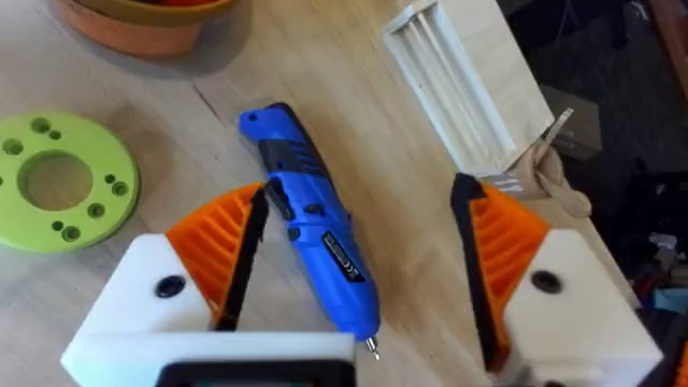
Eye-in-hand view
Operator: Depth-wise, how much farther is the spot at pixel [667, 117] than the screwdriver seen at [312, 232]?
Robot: 2.215 metres
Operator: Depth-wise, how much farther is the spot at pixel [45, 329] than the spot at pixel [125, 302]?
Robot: 0.138 metres
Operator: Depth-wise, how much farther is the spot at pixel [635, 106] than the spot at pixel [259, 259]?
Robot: 2.033 metres
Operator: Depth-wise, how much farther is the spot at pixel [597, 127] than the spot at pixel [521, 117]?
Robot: 1.669 metres
